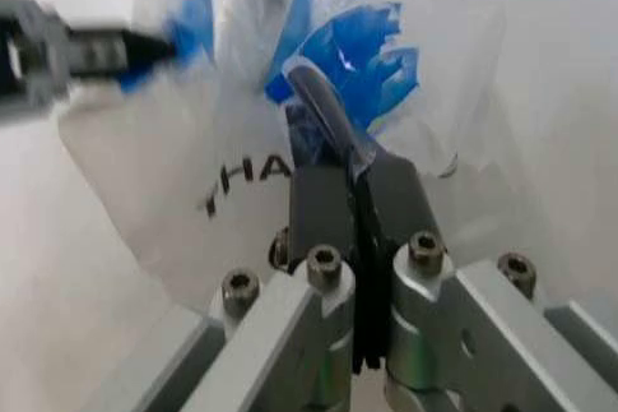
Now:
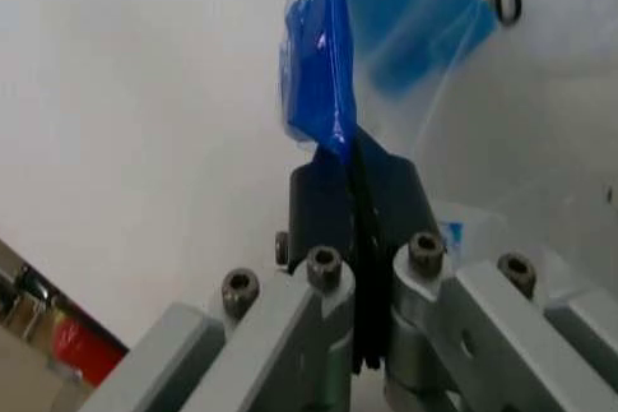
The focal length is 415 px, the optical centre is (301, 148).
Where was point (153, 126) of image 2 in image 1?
[29, 127]
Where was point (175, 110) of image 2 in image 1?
[54, 115]
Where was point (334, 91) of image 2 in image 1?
moved
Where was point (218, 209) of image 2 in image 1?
[75, 244]
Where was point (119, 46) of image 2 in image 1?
hidden
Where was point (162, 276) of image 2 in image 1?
[2, 312]
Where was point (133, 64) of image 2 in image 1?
hidden
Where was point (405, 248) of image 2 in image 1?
on the gripper
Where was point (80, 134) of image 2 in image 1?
out of view
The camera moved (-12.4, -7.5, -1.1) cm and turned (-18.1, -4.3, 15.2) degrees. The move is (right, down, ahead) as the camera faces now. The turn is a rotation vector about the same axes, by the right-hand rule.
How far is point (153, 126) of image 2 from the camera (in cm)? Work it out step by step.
Match in image 1: (29, 127)
Lens distortion: small
Corrected for the turn = (29, 127) rotated by (18.1, 4.3, -15.2) degrees = (49, 65)
Parallax in x = 49 − 153 = -104 px
Pixels from centre = 49 − 301 = -252 px
Depth = (focal length × move right − pixels from centre × move ahead) / parallax = (415 × (-12.4) − (-252) × (-1.1)) / (-104) = (-5146 − 277.2) / (-104) = -5423.2 / (-104) = 52.1 cm
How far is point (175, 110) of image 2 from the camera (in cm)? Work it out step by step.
Match in image 1: (54, 115)
Lens distortion: small, but non-square pixels can throw off triangulation
Depth by eye ≈ 50.4 cm
